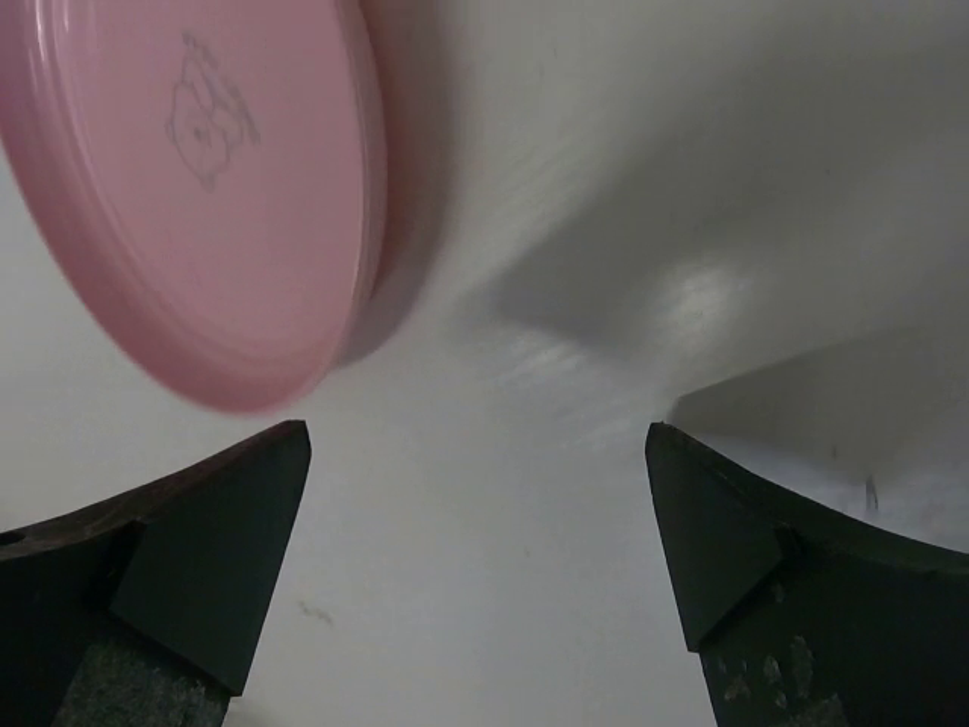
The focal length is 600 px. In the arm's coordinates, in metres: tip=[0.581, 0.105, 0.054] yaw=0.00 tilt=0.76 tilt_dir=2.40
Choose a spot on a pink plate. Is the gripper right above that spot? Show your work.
Pink plate: at (193, 143)
Spot straight below the gripper: (541, 391)
Error right in the picture: about -0.144 m
Error up in the picture: about 0.066 m
Picture right, in the arm's axes = (cos(yaw), sin(yaw)) = (cos(0.00), sin(0.00)) = (1.000, 0.000)
Picture up, in the arm's axes = (-sin(yaw), cos(yaw)) = (0.000, 1.000)
Move = error right * picture right + error up * picture up = -0.144 * (1.000, 0.000) + 0.066 * (0.000, 1.000) = (-0.144, 0.066) m
Target = tip + move = (0.581, 0.105) + (-0.144, 0.066) = (0.437, 0.171) m
Distance to move = sqrt((-0.144)^2 + 0.066^2) = 0.158 m
Lined up (within 0.02 m)? 0.158 >= 0.02, so no
